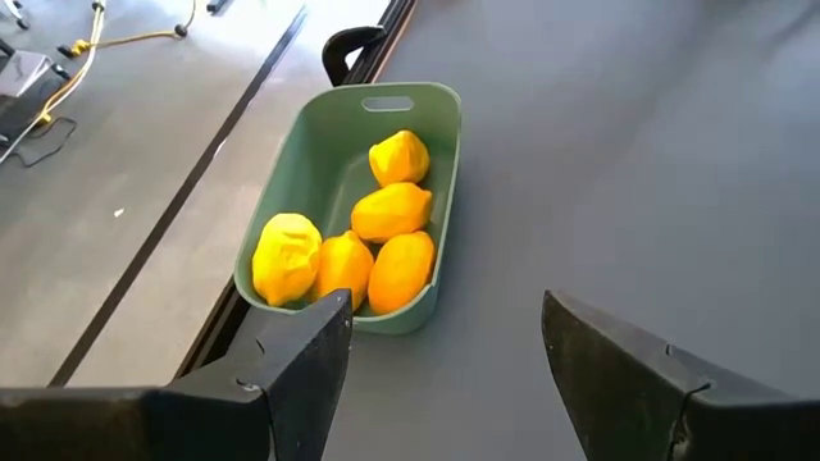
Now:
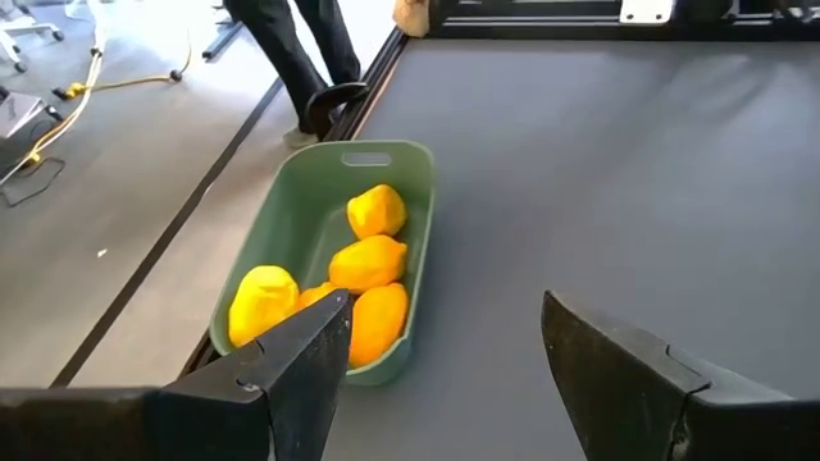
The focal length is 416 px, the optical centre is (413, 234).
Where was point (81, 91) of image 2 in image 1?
[86, 48]
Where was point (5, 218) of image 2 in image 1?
[20, 178]
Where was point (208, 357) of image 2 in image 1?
[231, 308]
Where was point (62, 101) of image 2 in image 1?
[68, 59]
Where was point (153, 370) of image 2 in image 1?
[176, 327]
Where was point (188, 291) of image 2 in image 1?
[206, 249]
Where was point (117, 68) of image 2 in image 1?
[120, 23]
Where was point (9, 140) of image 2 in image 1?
[19, 100]
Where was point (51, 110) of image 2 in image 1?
[58, 69]
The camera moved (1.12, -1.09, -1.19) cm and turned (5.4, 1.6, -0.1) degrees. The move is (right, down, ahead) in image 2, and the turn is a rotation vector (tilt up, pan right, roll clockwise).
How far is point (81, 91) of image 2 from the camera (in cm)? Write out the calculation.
Match in image 1: (86, 48)
Lens distortion: small
Corrected for the turn = (86, 48) rotated by (-5.4, -1.6, 0.1) degrees = (80, 89)
Shift in y = 89 - 91 = -2 px, too small to triangulate
Estimated depth: about 264.7 cm
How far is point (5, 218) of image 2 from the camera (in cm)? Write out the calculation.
Match in image 1: (20, 178)
Lens distortion: small
Corrected for the turn = (20, 178) rotated by (-5.4, -1.6, 0.1) degrees = (1, 216)
Shift in x = 1 - 5 = -4 px, too small to triangulate
Estimated depth: about 204.1 cm
